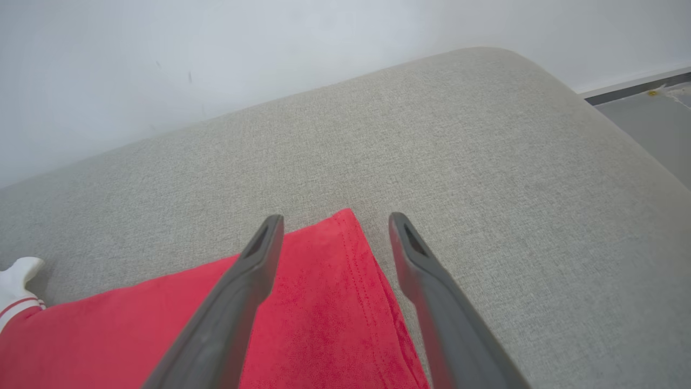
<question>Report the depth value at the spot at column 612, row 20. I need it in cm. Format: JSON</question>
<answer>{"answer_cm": 48.8}</answer>
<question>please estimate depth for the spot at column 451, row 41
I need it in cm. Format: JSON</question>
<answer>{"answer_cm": 47.9}</answer>
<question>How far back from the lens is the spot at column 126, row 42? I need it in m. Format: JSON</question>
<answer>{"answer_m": 0.379}</answer>
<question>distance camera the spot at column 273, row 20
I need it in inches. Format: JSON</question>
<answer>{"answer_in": 15.8}</answer>
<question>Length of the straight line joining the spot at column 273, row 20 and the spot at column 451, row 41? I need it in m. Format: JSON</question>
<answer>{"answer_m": 0.316}</answer>
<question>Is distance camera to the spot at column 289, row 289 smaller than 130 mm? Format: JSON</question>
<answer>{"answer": false}</answer>
